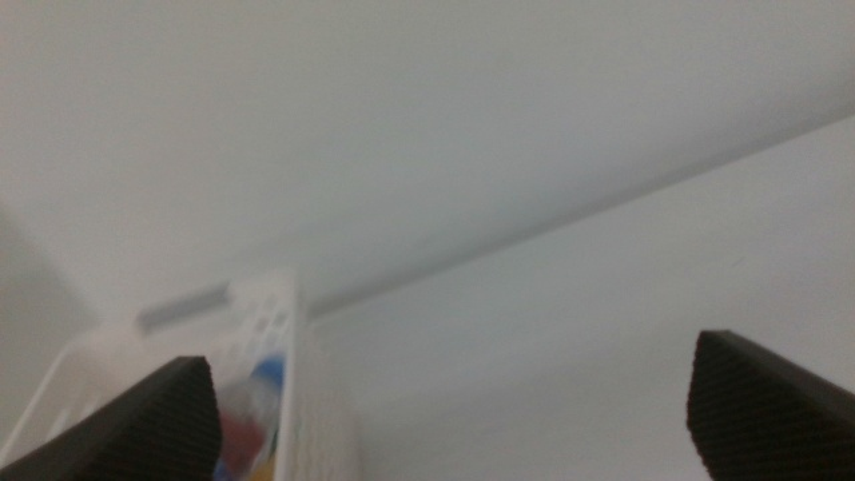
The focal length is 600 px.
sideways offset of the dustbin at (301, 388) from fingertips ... left 8.2 centimetres
